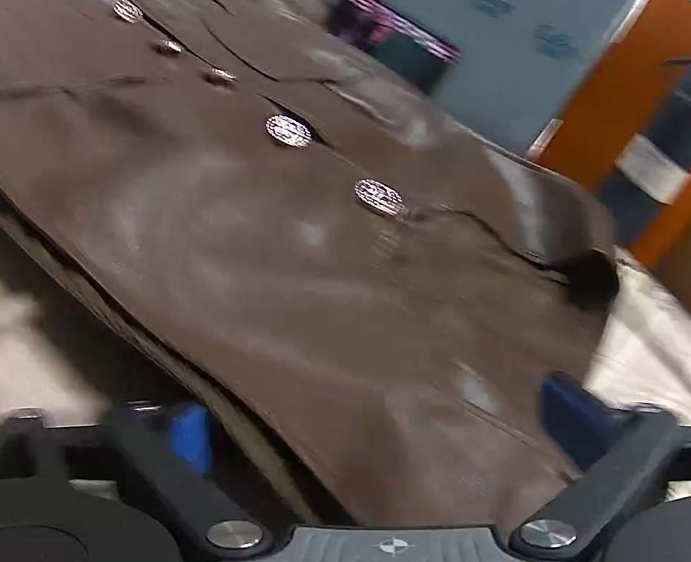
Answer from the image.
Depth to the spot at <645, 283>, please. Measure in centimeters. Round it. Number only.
45

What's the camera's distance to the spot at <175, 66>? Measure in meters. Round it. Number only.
0.31

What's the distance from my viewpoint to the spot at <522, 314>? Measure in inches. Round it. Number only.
11

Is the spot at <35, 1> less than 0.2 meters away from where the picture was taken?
no

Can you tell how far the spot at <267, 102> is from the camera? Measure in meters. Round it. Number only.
0.32

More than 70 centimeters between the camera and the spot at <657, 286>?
no

